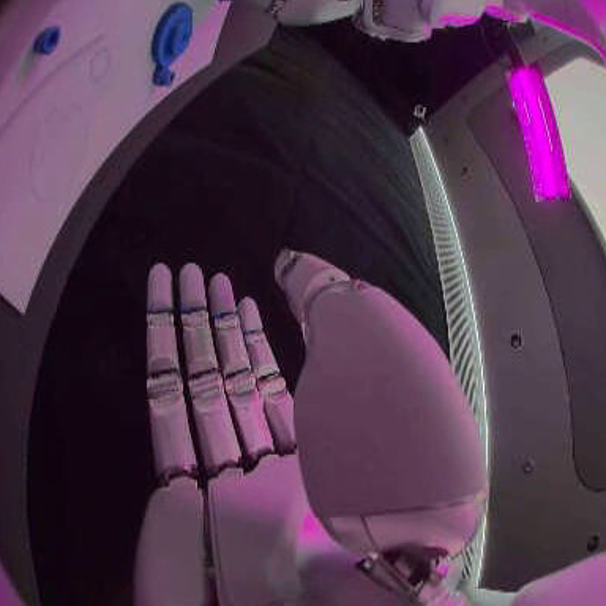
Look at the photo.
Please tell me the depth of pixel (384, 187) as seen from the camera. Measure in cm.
The camera is 117.9 centimeters from pixel (384, 187).
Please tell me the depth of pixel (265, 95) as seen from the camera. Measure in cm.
The camera is 84.0 centimeters from pixel (265, 95).
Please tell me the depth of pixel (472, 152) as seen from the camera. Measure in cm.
The camera is 138.8 centimeters from pixel (472, 152).
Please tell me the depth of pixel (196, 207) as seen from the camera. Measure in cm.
The camera is 53.7 centimeters from pixel (196, 207).
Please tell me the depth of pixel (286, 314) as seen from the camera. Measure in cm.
The camera is 59.4 centimeters from pixel (286, 314).
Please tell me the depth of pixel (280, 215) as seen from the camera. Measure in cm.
The camera is 68.1 centimeters from pixel (280, 215).
